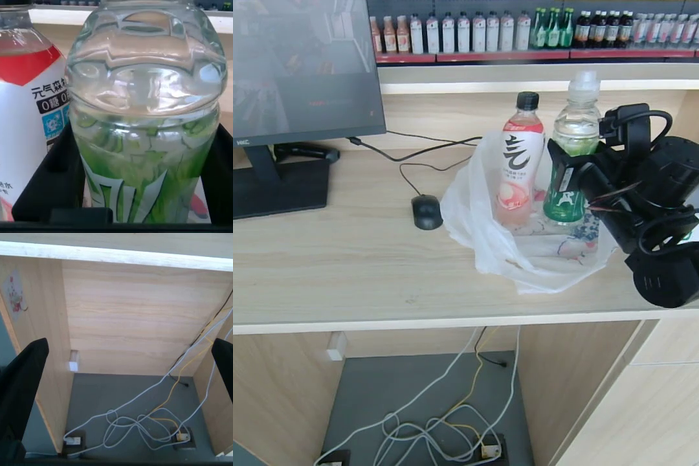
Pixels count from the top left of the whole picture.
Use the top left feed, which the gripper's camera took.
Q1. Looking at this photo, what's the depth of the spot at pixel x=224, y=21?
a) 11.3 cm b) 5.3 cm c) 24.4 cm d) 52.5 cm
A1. c

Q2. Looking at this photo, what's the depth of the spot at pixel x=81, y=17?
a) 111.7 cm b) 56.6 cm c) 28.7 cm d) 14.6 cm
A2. c

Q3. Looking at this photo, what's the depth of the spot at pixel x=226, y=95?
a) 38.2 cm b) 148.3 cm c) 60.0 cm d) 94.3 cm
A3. a

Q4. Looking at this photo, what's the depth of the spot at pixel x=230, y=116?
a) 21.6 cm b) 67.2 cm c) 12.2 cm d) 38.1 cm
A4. d

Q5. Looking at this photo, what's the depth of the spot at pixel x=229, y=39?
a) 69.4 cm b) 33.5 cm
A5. b

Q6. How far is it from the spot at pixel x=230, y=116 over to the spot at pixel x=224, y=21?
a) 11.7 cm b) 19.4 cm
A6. b

